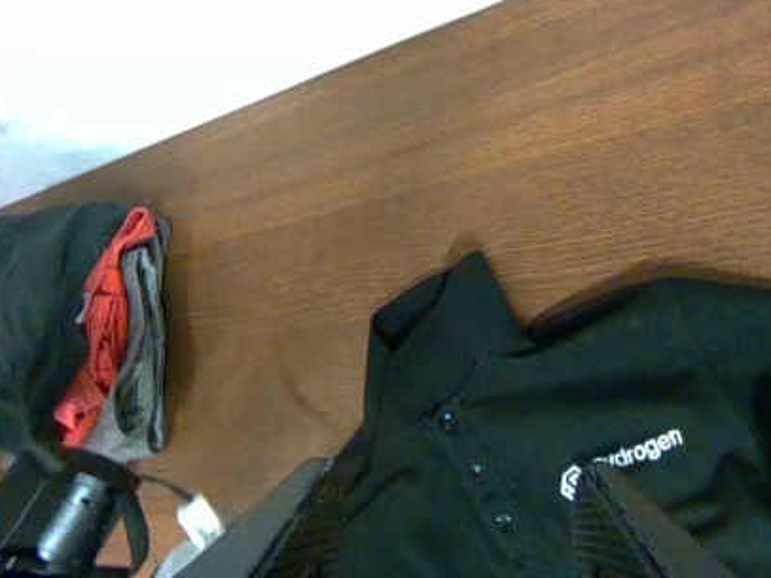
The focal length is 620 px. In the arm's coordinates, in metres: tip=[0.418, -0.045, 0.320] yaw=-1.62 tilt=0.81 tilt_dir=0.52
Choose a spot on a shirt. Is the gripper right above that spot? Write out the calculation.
Shirt: pixel (709, 398)
Going straight down, the gripper lands at: (720, 433)
Gap right in the picture ≈ -0.004 m
Gap up in the picture ≈ 0.021 m
Picture right, in the arm's axes = (cos(yaw), sin(yaw)) = (cos(-1.62), sin(-1.62)) = (-0.049, -0.999)
Picture up, in the arm's axes = (-sin(yaw), cos(yaw)) = (0.999, -0.049)
Move = gap right * picture right + gap up * picture up = -0.004 * (-0.049, -0.999) + 0.021 * (0.999, -0.049) = (0.021, 0.003) m
Target = tip + move = (0.418, -0.045) + (0.021, 0.003) = (0.439, -0.042) m
Distance to move = sqrt(0.021^2 + 0.003^2) = 0.021 m
Lined up (within 0.02 m)? 0.021 >= 0.02, so no
